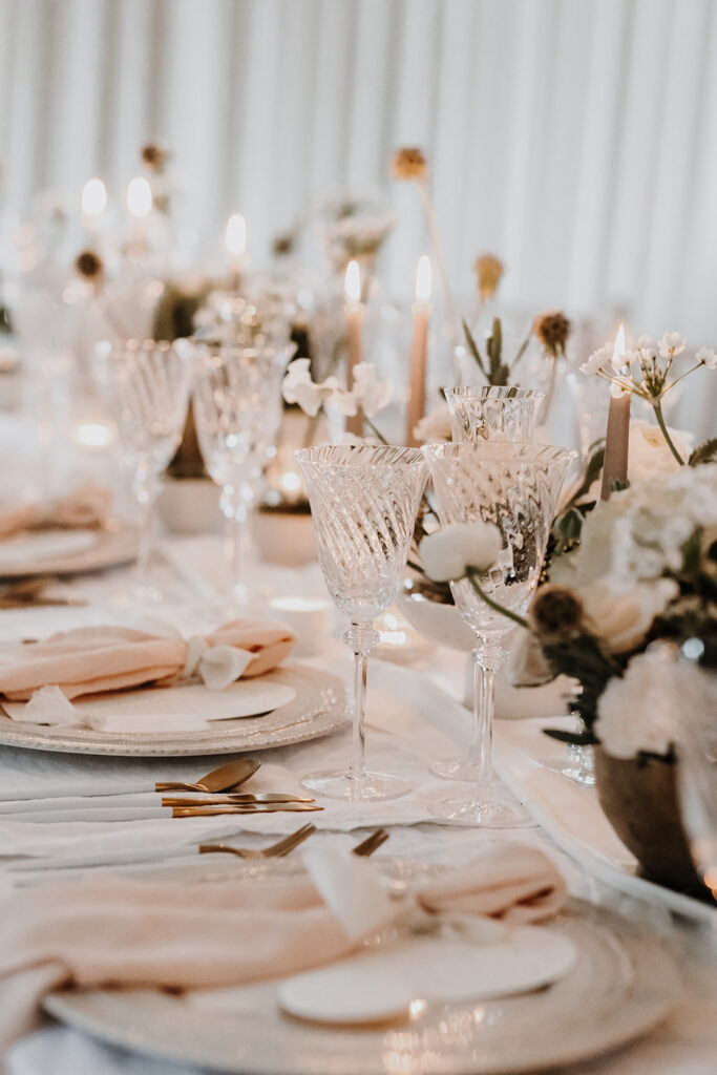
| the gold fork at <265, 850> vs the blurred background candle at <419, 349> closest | The gold fork |
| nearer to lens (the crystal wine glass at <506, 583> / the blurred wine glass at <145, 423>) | The crystal wine glass |
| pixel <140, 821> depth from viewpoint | 969 mm |
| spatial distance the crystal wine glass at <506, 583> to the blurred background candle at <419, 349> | 421 mm |
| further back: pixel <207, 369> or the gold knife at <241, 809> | Pixel <207, 369> |
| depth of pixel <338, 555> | 1036 mm |
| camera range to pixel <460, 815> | 1007 mm |
